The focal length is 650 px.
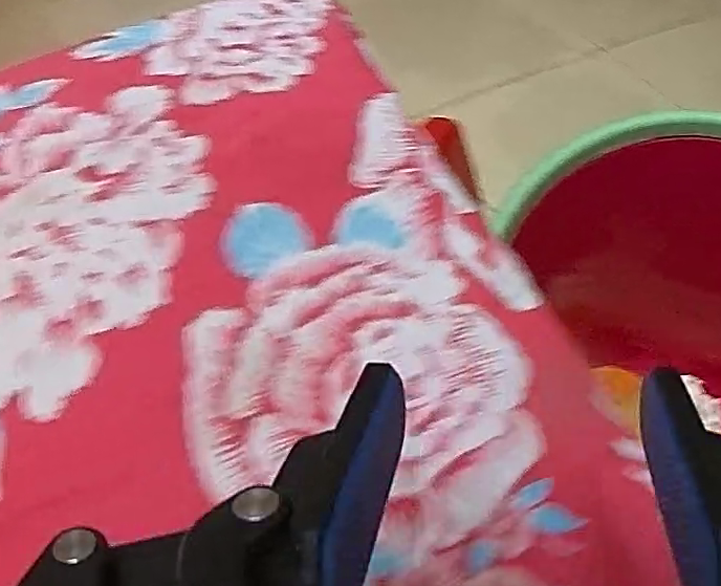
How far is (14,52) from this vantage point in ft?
4.55

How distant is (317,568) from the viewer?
0.07m

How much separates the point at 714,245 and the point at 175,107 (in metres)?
0.32

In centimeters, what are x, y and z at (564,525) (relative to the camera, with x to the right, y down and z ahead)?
(5.7, 7.1, 17.7)

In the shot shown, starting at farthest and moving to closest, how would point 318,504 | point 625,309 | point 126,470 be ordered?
1. point 625,309
2. point 126,470
3. point 318,504

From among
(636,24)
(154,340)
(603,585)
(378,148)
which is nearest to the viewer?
(603,585)

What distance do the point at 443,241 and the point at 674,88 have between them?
117.5cm

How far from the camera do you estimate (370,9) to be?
1.38 metres

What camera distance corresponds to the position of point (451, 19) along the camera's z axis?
134.6 cm

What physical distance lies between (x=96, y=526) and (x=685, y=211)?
0.34 m

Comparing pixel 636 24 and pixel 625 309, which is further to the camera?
pixel 636 24

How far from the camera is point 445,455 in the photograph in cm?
19.4

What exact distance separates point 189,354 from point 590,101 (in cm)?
112.5

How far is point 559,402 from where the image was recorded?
20.1cm

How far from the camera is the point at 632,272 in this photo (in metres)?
0.39

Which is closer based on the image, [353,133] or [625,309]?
[353,133]

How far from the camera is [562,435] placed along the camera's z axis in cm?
19.4

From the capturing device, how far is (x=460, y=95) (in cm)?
117.5

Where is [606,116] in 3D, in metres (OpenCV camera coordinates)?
(0.457, -0.332, 1.119)

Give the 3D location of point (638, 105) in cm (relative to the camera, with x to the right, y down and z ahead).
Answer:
(53.8, -36.8, 114.1)

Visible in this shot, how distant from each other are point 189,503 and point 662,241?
311mm

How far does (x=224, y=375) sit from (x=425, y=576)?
9.3cm
